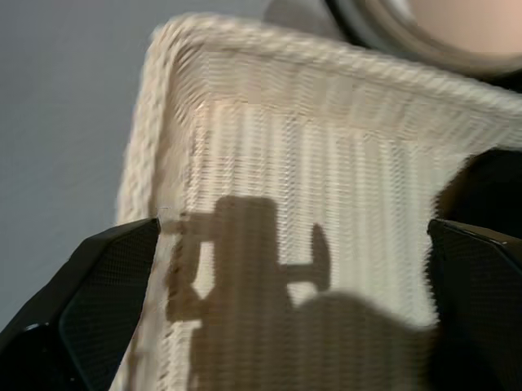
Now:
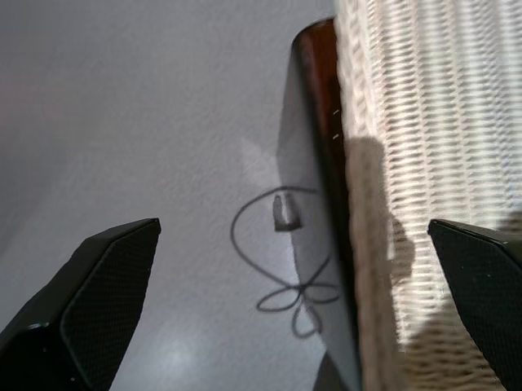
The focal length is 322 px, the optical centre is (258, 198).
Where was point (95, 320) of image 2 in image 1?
on the gripper
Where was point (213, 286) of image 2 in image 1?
hidden
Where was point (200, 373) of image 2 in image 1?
out of view
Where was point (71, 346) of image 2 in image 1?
on the gripper
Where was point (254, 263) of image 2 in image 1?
hidden
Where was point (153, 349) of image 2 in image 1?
out of view
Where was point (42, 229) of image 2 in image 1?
out of view
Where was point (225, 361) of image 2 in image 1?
out of view
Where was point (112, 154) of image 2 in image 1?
out of view
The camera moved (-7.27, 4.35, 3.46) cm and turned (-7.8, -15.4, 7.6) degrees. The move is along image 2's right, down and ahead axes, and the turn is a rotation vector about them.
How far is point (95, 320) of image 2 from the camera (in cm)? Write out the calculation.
In image 1: it moves with the camera, so can't triangulate
Depth ≈ 7.4 cm
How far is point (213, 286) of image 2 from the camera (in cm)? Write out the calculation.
In image 1: hidden, so can't triangulate
Depth ≈ 59.1 cm
